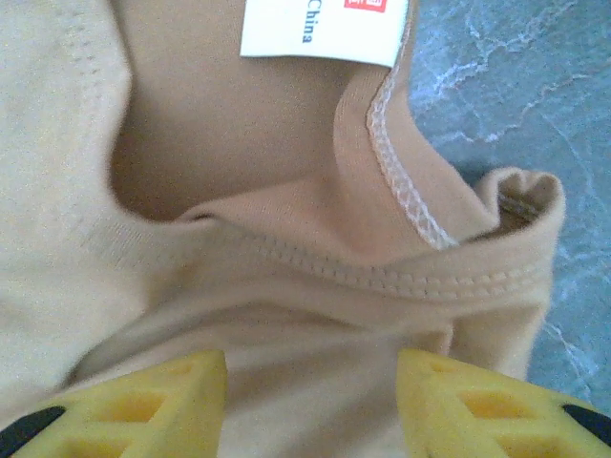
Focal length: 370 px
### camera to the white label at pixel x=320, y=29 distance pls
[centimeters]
8.1

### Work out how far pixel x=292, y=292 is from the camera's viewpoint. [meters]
0.098

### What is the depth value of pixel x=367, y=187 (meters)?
0.083

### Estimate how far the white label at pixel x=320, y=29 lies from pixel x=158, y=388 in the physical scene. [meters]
0.081

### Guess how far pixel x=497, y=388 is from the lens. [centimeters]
7.0

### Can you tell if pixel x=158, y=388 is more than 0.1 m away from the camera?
no

